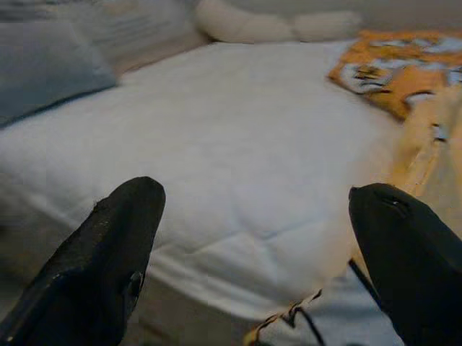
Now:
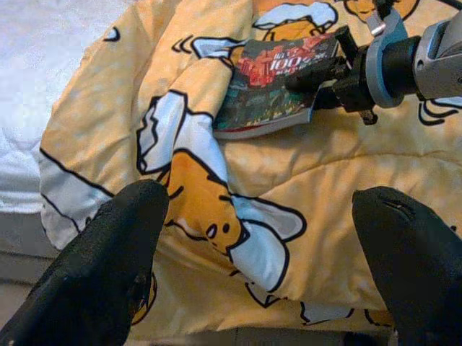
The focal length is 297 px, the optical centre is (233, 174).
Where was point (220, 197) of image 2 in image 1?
out of view
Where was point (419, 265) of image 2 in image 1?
on the gripper
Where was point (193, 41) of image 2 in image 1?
out of view
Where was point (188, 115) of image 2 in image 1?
out of view
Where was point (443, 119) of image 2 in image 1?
out of view
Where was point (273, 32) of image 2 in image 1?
out of view
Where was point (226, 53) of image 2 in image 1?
out of view
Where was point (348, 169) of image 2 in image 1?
out of view
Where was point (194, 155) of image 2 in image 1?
out of view
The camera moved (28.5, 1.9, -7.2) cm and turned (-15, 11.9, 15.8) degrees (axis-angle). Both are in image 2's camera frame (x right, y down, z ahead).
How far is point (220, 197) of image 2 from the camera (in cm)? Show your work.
Same point in image 1: out of view, so can't triangulate
Estimated depth ≈ 32.4 cm
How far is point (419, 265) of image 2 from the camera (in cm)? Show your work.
Same point in image 1: it moves with the camera, so can't triangulate
Estimated depth ≈ 6.8 cm
